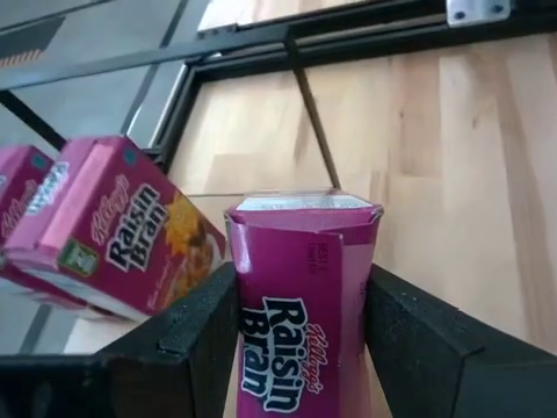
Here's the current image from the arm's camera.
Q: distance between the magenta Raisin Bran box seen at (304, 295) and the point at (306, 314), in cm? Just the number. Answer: 0.5
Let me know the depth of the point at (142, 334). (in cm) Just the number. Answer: 6.3
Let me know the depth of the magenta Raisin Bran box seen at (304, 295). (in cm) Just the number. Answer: 9.0
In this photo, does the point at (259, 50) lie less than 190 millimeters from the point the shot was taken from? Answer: no
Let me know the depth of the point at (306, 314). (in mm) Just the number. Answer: 91
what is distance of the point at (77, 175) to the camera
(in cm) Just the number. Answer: 17.4
